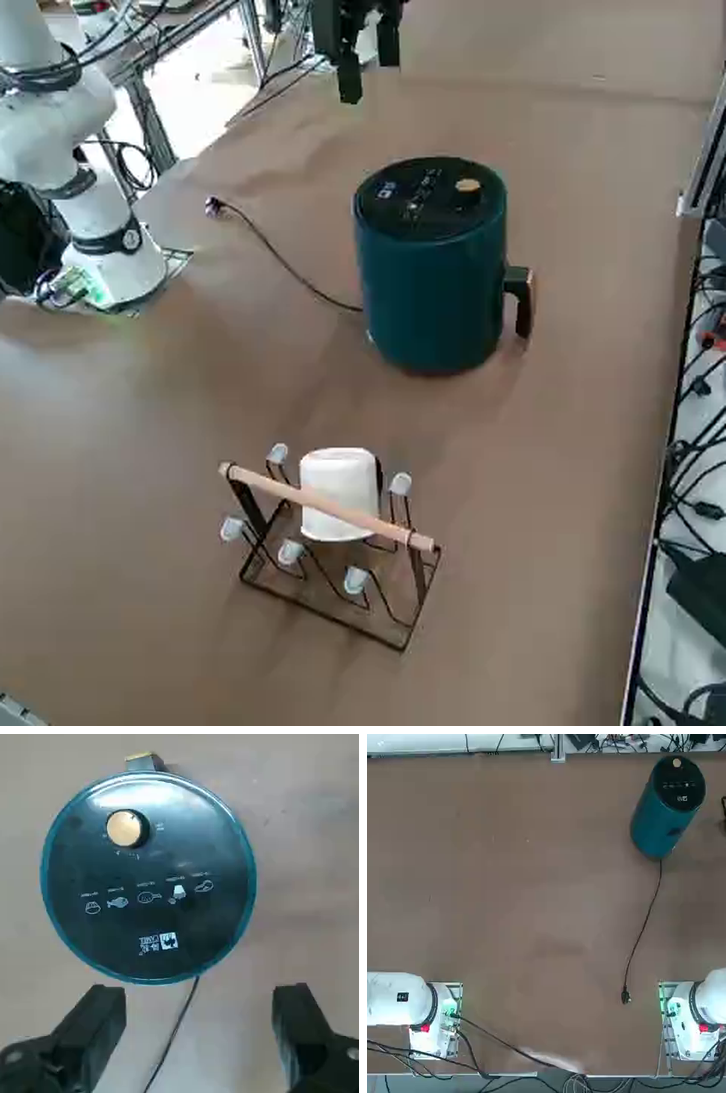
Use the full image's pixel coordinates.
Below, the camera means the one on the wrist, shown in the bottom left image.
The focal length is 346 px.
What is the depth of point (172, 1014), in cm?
63.6
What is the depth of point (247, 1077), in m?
0.65
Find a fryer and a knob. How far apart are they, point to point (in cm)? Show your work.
Fryer: at (149, 877), depth ≈ 32.9 cm
Knob: at (124, 828), depth ≈ 30.2 cm
Offset across the image ≈ 4.6 cm
Depth offset = 32.9 - 30.2 = 2.7 cm
Straight-line distance = sqrt(offset across the image^2 + depth offset^2) = sqrt(4.6^2 + 2.7^2) = 5.3 cm
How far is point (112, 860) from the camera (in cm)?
32.6
